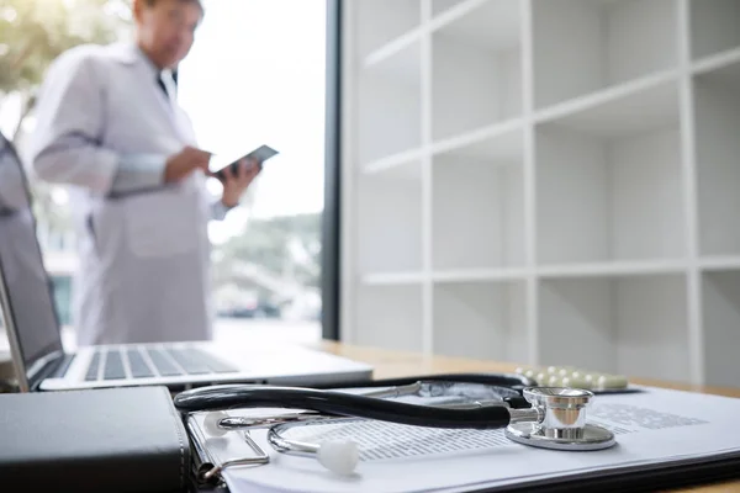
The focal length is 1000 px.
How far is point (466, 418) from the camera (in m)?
0.464
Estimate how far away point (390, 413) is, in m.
0.458
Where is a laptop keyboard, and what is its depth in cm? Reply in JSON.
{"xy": [153, 362], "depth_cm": 82.0}
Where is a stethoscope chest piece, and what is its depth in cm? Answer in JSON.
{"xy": [560, 422], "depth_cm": 48.1}
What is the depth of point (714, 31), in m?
1.227
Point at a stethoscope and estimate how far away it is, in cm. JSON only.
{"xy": [448, 411], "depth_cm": 46.3}
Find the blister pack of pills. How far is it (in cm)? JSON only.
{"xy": [574, 377], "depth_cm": 68.7}
